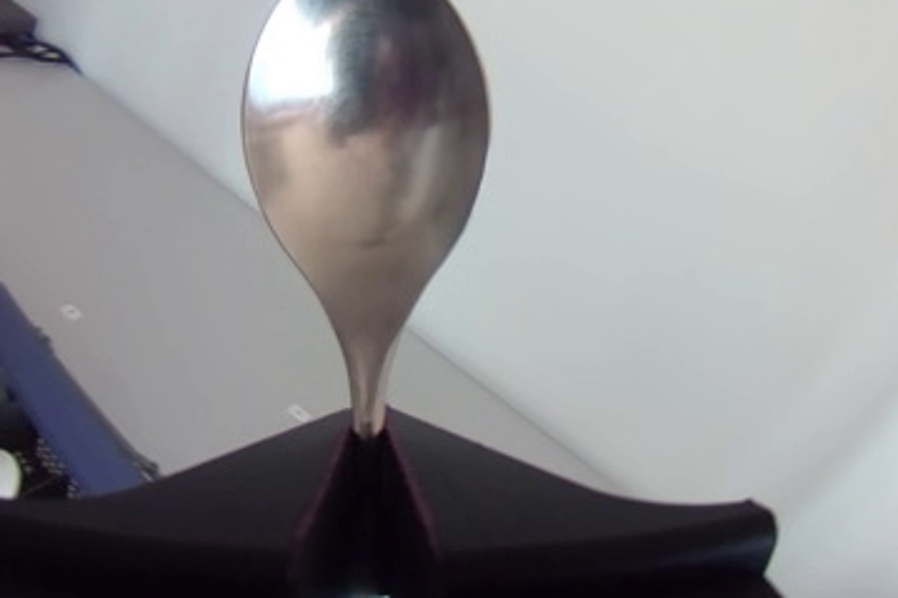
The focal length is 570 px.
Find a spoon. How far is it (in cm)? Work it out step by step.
Location: (366, 123)
Endpoints: (273, 231), (487, 145)
Apparent size = √((487 − 273)² + (231 − 145)²) = 231 px
Physical size ≈ 3.7 cm
Depth = focal length × physical size / apparent size = 570 × 3.7 / 231 = 9.1 cm
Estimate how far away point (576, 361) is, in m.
0.70
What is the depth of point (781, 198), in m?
0.55
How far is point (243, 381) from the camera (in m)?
0.53
